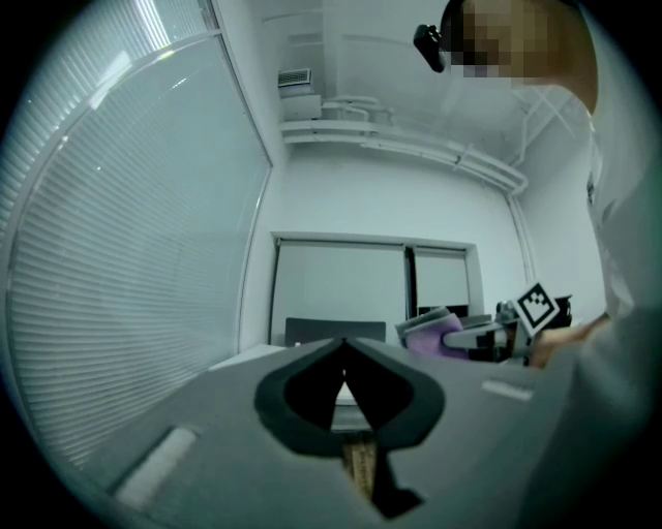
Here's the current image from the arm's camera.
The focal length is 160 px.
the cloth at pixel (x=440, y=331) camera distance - 23.4 centimetres.
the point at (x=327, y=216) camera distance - 161.9 centimetres.
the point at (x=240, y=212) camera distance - 109.9 centimetres.
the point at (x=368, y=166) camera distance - 183.3 centimetres.
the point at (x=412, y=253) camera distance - 176.1 centimetres.
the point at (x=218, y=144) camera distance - 73.1 centimetres.
